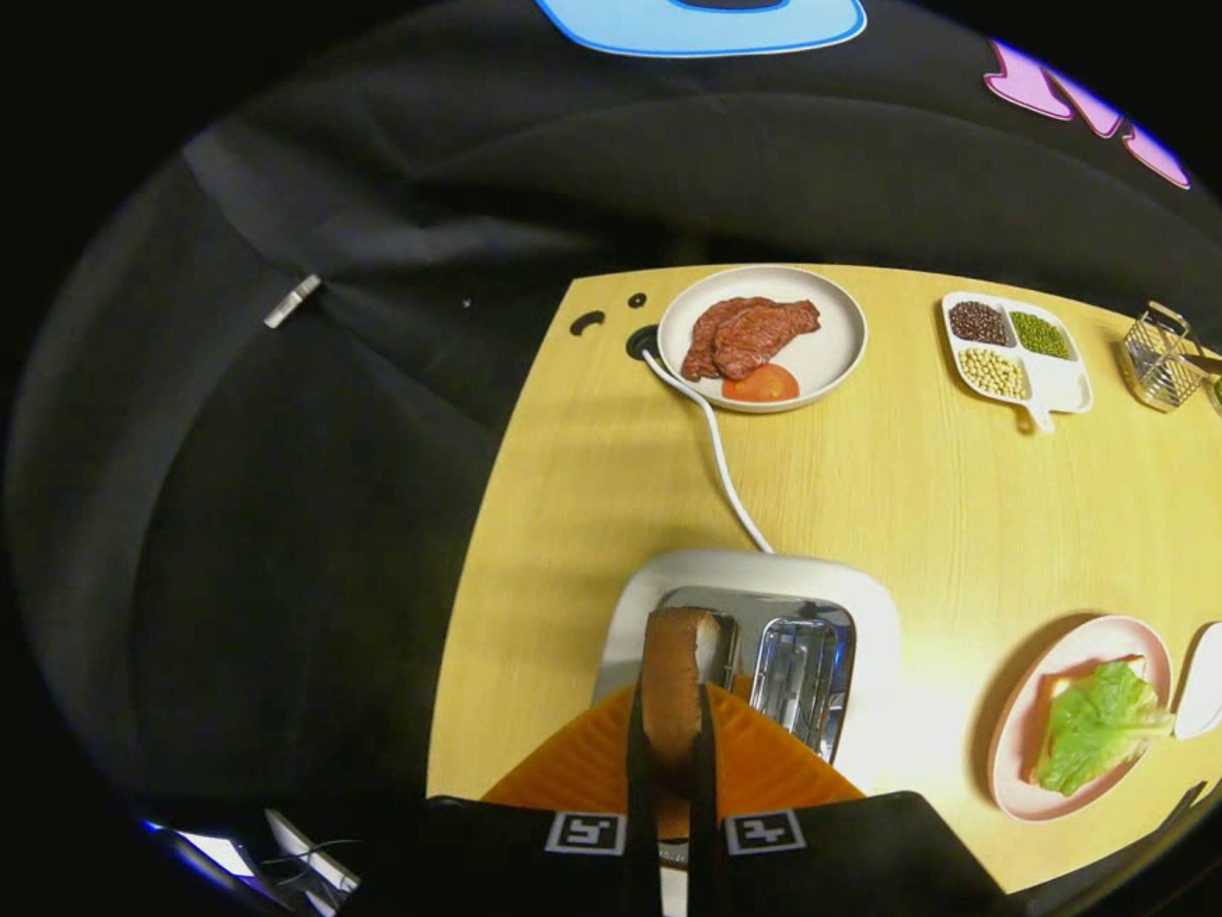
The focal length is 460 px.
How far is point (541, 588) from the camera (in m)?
0.401
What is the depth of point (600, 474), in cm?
42.6
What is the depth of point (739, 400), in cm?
40.4
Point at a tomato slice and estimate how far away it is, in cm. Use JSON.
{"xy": [768, 386], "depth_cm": 40.2}
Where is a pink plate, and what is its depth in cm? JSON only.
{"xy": [1018, 729], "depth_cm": 24.0}
